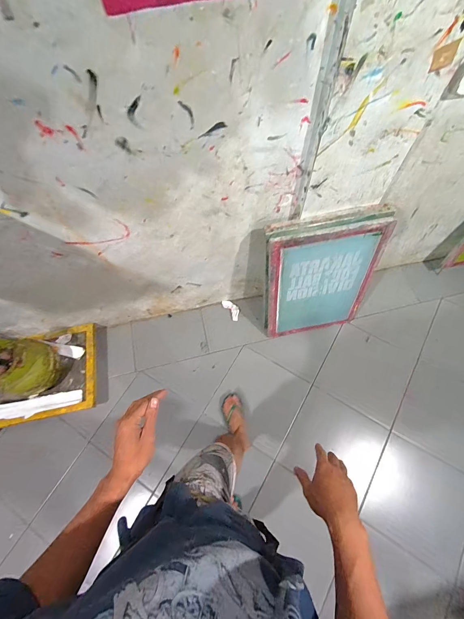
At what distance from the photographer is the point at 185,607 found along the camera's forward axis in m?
0.254

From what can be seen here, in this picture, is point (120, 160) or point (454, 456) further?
point (454, 456)

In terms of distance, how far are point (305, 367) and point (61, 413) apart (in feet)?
3.989

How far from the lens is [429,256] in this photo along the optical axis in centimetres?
153.7

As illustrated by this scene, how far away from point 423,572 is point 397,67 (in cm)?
183.1

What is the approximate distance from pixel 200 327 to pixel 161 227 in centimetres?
71.5

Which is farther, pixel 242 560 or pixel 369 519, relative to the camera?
pixel 369 519

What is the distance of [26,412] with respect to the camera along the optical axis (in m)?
1.354

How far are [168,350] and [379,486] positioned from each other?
4.290 feet

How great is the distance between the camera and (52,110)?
61.2 cm

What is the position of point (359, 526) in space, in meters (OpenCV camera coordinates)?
(0.193, 0.328, 0.429)

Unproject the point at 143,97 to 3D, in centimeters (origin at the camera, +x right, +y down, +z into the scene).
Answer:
(-19.2, -46.0, 61.5)

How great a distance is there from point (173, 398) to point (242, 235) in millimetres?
889

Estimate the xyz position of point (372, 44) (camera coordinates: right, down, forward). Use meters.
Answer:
(0.283, -0.535, 0.572)

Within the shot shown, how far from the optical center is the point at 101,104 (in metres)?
0.610

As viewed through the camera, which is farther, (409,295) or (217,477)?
(409,295)

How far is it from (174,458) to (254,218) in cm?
112.6

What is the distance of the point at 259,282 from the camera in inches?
58.89

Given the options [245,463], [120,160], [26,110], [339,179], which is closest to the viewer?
[26,110]

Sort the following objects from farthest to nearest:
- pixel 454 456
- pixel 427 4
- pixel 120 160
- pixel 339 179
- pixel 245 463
pixel 454 456
pixel 245 463
pixel 339 179
pixel 120 160
pixel 427 4

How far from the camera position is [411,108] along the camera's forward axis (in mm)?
718

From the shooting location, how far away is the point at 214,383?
1.481 m

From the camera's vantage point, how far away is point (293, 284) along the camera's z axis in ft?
3.939
